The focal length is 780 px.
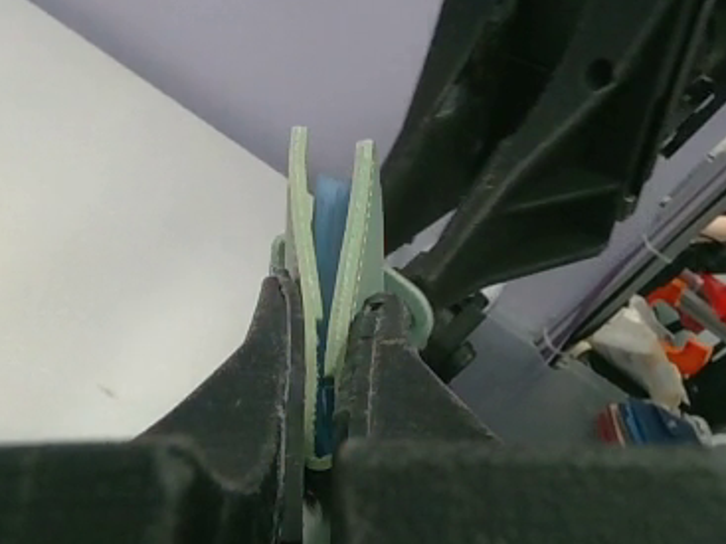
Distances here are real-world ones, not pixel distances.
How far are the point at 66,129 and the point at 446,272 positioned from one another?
1.818ft

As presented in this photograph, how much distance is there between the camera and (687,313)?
141.2 centimetres

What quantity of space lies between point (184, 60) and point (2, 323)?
1.367ft

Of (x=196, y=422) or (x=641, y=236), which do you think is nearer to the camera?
(x=196, y=422)

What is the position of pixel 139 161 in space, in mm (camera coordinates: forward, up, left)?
(705, 101, 203)

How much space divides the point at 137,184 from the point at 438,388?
24.63 inches

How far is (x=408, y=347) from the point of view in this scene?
0.367 ft

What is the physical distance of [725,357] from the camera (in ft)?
9.801

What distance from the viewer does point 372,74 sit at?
31.76 inches

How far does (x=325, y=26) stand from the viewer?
785 millimetres

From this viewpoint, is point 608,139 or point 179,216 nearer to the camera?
point 608,139

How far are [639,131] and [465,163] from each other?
2.16 inches

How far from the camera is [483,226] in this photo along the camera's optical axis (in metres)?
0.212

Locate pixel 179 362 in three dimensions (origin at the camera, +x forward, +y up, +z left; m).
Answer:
(0.567, -0.065, 0.132)

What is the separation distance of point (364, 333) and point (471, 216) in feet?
0.329

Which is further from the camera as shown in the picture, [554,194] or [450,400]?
[554,194]

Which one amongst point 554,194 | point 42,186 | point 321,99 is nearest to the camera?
point 554,194

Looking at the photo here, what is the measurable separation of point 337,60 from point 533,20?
1.936ft

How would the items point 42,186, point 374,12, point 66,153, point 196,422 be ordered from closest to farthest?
point 196,422
point 42,186
point 66,153
point 374,12

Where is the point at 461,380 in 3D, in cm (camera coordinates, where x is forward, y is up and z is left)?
(77.7, -10.7, -9.9)

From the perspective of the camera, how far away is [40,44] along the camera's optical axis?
2.415ft

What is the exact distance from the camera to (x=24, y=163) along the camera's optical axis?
0.608 meters

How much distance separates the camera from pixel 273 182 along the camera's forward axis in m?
0.826
